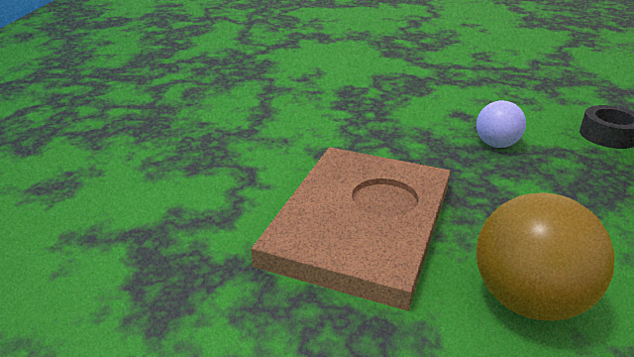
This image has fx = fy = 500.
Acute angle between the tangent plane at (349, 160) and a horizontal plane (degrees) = 0
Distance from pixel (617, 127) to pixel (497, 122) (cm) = 10.8
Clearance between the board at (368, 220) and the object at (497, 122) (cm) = 6.7
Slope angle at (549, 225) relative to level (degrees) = 25
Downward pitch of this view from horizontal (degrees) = 33
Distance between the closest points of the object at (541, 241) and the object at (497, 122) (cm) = 13.3
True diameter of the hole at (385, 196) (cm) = 4.6
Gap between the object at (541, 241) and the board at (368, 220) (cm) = 3.1
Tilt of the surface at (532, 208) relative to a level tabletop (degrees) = 23
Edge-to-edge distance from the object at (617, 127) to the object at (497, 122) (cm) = 6.4
